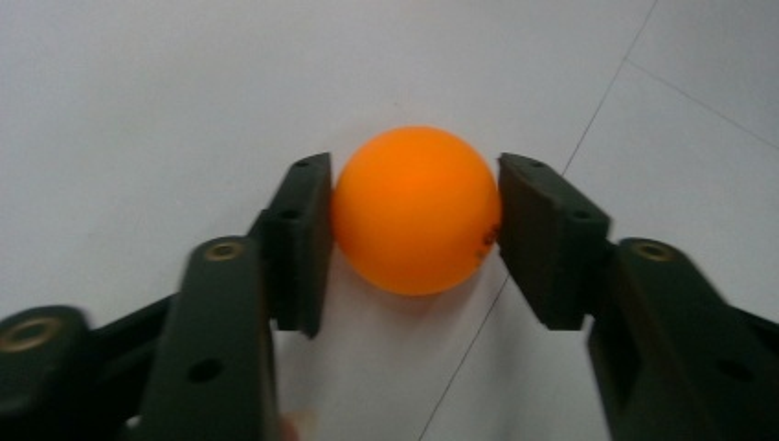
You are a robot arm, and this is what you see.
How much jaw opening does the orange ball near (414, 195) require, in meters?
about 0.038 m
